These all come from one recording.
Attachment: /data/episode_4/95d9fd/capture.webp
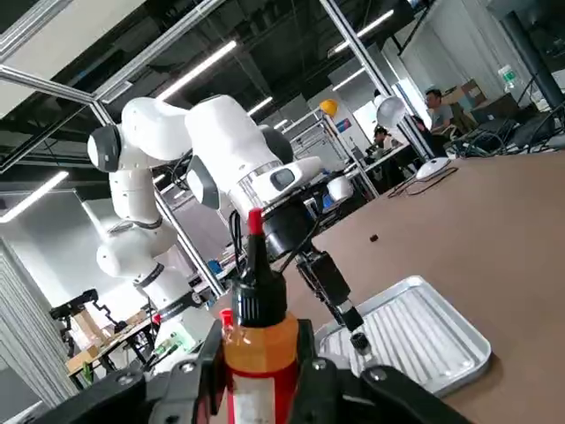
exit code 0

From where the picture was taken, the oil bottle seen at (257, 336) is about 12.2 centimetres away.
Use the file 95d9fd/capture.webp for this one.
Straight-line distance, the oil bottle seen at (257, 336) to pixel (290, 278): 99.0 centimetres.
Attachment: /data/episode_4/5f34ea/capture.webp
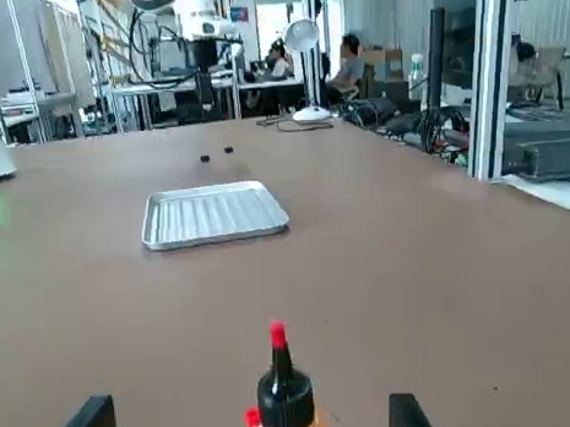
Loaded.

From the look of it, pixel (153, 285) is 51.4 centimetres from the camera.
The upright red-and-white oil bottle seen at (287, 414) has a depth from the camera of 18.1 centimetres.
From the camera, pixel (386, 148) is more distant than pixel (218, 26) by 19.6 centimetres.
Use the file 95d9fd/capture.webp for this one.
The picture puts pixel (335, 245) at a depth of 115.2 centimetres.
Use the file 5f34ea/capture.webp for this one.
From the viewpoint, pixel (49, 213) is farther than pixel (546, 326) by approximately 42.8 centimetres.
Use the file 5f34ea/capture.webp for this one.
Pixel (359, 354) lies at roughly 37.0 centimetres from the camera.
